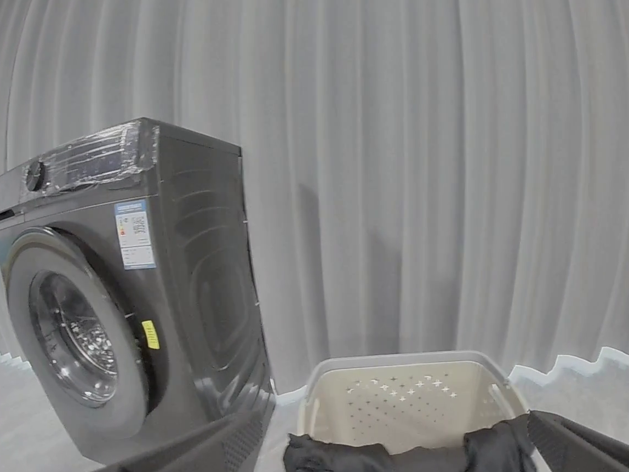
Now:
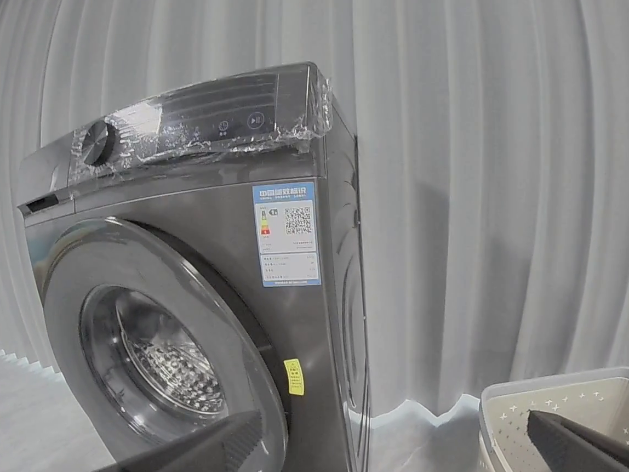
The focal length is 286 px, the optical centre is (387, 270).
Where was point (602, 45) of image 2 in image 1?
[482, 42]
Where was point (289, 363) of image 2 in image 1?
[145, 324]
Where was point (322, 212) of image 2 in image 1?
[154, 219]
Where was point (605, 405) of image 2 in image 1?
[461, 389]
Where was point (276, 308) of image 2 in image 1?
[134, 285]
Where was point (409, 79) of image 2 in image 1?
[292, 94]
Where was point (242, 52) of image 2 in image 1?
[162, 77]
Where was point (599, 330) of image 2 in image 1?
[491, 318]
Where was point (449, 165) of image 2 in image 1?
[318, 168]
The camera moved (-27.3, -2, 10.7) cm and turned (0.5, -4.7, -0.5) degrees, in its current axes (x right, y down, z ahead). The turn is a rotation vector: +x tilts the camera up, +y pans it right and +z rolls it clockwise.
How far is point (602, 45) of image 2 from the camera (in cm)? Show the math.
Same point in image 1: (482, 42)
Lens distortion: too large to triangulate
Depth by eye ≈ 56.2 cm
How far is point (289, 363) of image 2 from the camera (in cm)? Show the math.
Same point in image 1: (145, 324)
Lens distortion: too large to triangulate
Depth by eye ≈ 33.8 cm
